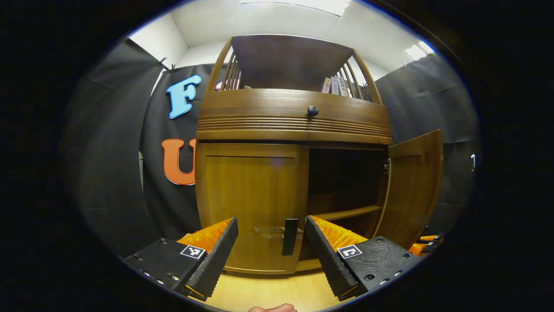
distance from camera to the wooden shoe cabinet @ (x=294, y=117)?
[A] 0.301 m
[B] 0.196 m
A
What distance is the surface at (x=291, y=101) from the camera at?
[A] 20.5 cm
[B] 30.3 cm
B
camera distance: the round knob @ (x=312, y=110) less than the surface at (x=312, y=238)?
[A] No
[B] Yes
A
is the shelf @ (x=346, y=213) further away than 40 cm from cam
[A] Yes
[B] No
B
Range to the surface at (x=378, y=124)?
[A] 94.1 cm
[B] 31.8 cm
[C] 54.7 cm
B
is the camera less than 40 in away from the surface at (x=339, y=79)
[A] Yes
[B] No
A
